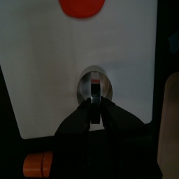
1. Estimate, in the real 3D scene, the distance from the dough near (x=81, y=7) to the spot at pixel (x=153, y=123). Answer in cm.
That's roughly 22.2 cm.
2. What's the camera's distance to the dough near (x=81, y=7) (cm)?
It's about 17.9 cm away.
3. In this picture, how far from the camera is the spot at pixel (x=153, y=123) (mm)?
Close to 231 mm.
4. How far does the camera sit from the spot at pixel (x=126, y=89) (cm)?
The spot at pixel (x=126, y=89) sits about 21.5 cm away.
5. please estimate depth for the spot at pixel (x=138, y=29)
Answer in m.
0.190 m.
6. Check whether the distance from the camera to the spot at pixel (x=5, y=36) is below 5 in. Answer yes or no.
no
